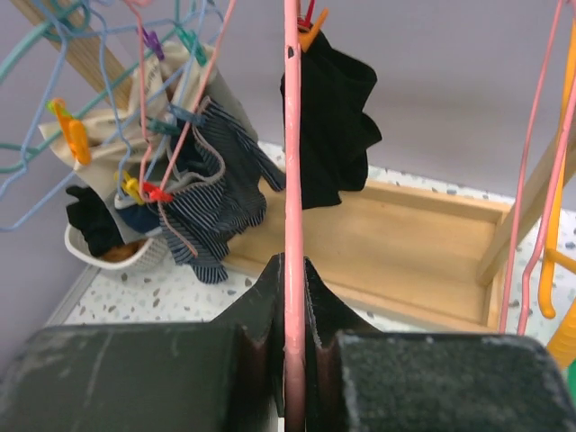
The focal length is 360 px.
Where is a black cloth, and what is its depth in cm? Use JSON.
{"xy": [91, 218], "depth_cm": 70.8}
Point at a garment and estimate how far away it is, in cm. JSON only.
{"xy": [211, 211], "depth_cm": 55.7}
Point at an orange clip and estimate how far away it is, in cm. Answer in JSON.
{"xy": [73, 128], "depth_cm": 40.3}
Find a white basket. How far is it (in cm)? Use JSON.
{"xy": [153, 252], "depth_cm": 73.2}
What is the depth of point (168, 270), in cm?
76.5
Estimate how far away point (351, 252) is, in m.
0.68
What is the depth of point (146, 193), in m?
0.46
